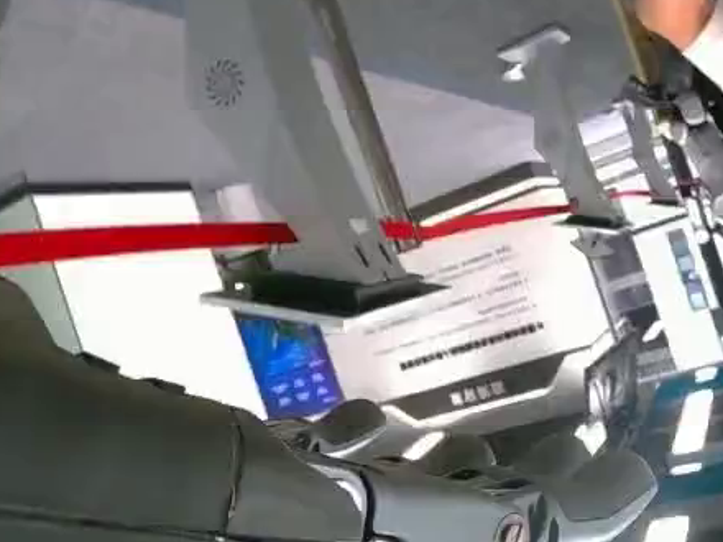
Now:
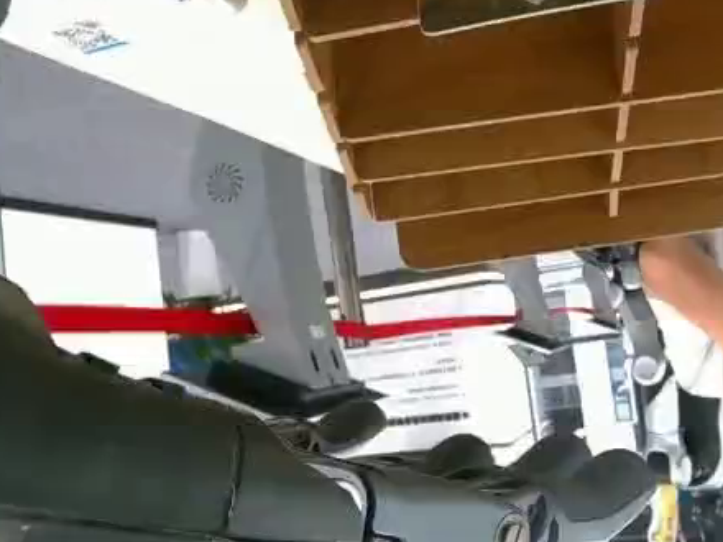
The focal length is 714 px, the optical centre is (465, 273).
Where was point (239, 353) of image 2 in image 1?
[280, 263]
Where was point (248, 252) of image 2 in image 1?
[266, 148]
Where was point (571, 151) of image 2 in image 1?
out of view
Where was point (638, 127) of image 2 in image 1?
out of view
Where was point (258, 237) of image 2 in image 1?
[274, 133]
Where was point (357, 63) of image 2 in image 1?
out of view
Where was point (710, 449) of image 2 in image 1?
out of view
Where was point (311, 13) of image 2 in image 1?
out of view
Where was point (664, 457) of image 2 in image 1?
out of view
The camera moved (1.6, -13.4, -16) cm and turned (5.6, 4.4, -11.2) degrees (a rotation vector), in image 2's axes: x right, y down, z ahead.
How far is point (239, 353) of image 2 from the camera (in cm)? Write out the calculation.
Match in image 1: (280, 263)
Lens distortion: small
Without the rotation = (280, 263) rotated by (-5.6, -4.4, 11.2) degrees = (219, 291)
Shift in y = 291 - 353 = -62 px
Pixels from centre = 291 - 273 = 18 px
Depth = (focal length × move down - pixels from centre × move ahead) / shift = (714 × (-13.4) - 18 × (-16)) / (-62) = (-9567.6 - (-288)) / (-62) = -9279.6 / (-62) = 149.7 cm
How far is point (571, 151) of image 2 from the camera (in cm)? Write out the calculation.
Match in image 1: out of view, so can't triangulate
Depth by eye ≈ 26.3 cm
